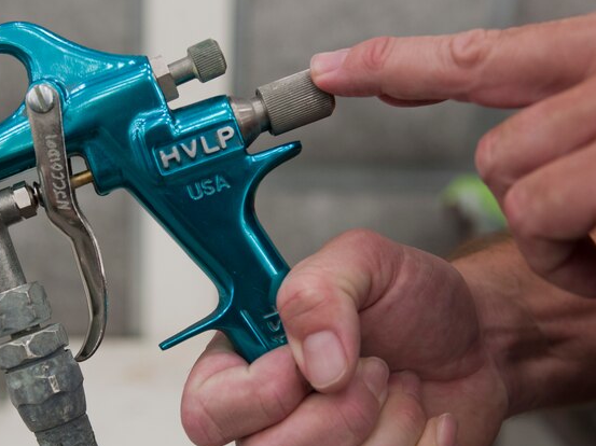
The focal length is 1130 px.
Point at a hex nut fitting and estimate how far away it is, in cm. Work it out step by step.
Position in the image: (47, 391)
Edge pixels: (16, 407), (82, 374)
Size in pixels = sqrt((82 - 16)^2 + (407 - 374)^2) = 74 px
Physical size ≈ 2.5 cm
Depth = focal length * physical size / size in pixels = 1130 * 2.5 / 74 = 38.2 cm
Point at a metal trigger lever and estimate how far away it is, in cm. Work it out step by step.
Position in the image: (67, 204)
Edge pixels: (35, 85), (101, 339)
Size in pixels = sqrt((101 - 35)^2 + (339 - 85)^2) = 262 px
Physical size ≈ 9.2 cm
Depth = focal length * physical size / size in pixels = 1130 * 9.2 / 262 = 39.7 cm
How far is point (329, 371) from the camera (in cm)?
41.7
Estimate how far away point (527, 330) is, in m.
0.562
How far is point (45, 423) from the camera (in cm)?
38.8
